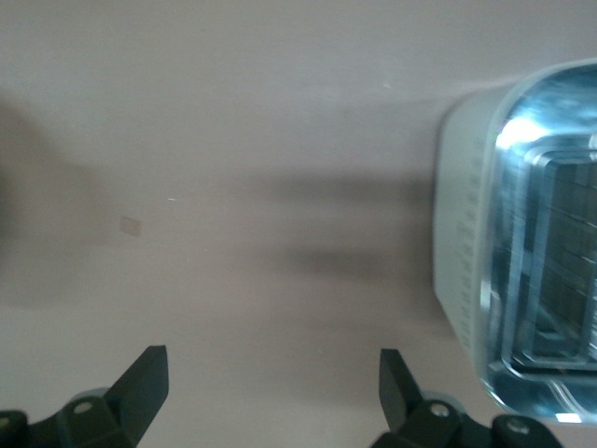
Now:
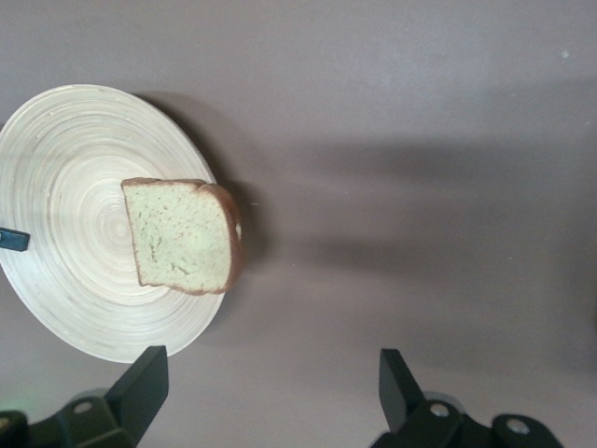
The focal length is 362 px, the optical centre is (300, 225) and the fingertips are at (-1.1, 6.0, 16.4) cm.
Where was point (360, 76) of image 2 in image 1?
[249, 97]
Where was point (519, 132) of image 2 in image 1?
[364, 139]
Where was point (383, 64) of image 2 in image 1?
[266, 88]
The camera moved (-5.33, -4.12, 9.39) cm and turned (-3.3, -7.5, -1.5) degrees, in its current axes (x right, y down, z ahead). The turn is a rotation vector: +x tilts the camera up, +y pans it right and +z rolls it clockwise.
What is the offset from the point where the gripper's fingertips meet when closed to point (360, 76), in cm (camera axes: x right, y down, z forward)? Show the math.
In image 1: (249, 97)
Lens distortion: small
With the camera's turn undone = (249, 97) rotated by (3.3, 7.5, 1.5) degrees = (300, 74)
Disparity in x = 300 - 360 = -60 px
Pixels from centre = 300 - 300 = 0 px
Depth = (focal length * move right - pixels from centre * move ahead) / disparity = (362 * (-5.33) - 0 * 9.39) / (-60) = (-1929.46 - 0) / (-60) = -1929.46 / (-60) = 32.2 cm
Right of the camera: about 5.3 cm
Down from the camera: about -13.4 cm
From the fingertips = (right, down, depth) - fingertips = (5.3, -13.4, 32.2) - (-1.1, 6.0, 16.4) = (6.4, -19.4, 15.8) cm
Would closing now pinch that exact spot? no
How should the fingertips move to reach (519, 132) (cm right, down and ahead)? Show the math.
In image 1: (364, 139)
Lens distortion: small
With the camera's turn undone = (364, 139) rotated by (3.3, 7.5, 1.5) degrees = (418, 116)
Disparity in x = 418 - 519 = -101 px
Pixels from centre = 418 - 300 = 118 px
Depth = (focal length * move right - pixels from centre * move ahead) / disparity = (362 * (-5.33) - 118 * 9.39) / (-101) = (-1929.46 - 1108.02) / (-101) = -3037.48 / (-101) = 30.1 cm
Right of the camera: about 18.4 cm
Down from the camera: about -7.9 cm
From the fingertips = (right, down, depth) - fingertips = (18.4, -7.9, 30.1) - (-1.1, 6.0, 16.4) = (19.5, -13.9, 13.7) cm
Would closing now pinch that exact spot? no
